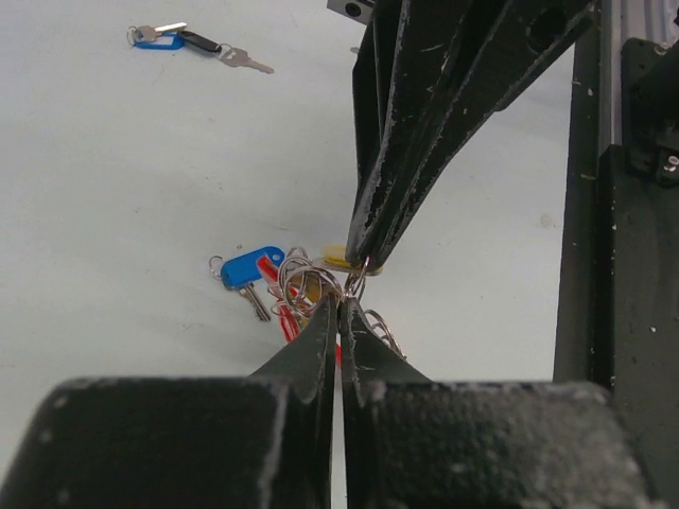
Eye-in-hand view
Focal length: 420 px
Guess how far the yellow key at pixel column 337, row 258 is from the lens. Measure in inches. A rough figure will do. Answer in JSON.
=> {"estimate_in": 6}
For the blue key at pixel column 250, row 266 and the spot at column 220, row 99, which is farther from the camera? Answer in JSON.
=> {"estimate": "spot at column 220, row 99"}
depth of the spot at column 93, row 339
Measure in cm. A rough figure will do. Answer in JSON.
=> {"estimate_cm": 28}
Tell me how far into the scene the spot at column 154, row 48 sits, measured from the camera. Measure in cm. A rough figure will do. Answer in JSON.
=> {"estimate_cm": 40}
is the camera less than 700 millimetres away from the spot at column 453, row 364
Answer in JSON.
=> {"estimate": true}
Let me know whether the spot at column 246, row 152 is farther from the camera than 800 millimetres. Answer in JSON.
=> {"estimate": false}
